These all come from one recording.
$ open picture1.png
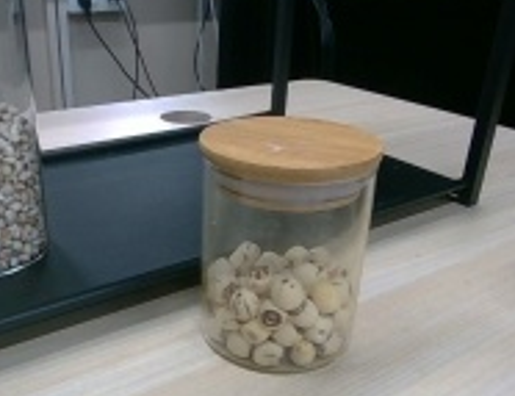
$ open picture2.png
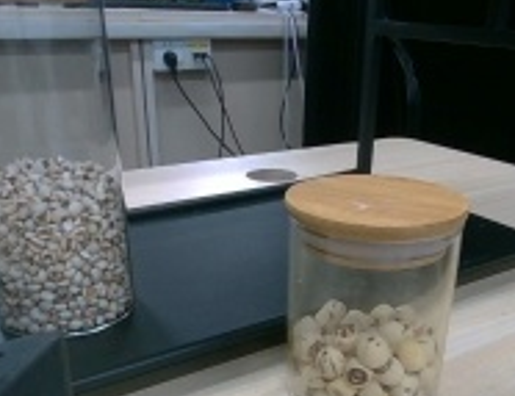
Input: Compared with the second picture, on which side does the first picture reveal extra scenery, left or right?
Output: right
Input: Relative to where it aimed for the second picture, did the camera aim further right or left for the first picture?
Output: right
